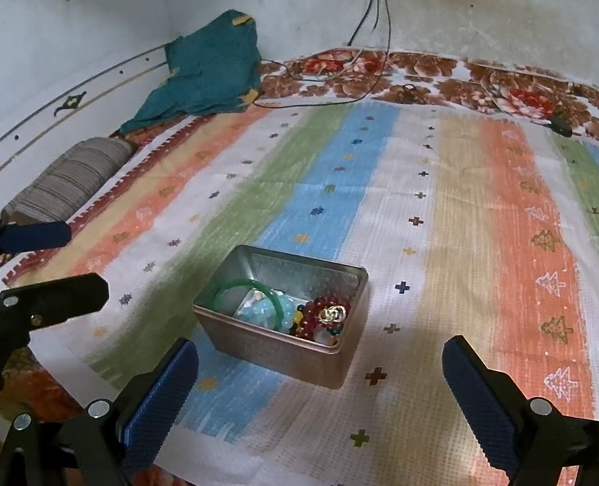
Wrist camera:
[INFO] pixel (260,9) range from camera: 98 centimeters
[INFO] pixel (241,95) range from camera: 92 centimeters
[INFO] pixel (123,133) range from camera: 90 centimeters
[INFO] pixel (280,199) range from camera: 50 centimeters
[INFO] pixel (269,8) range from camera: 97 centimeters
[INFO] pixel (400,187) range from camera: 47 centimeters
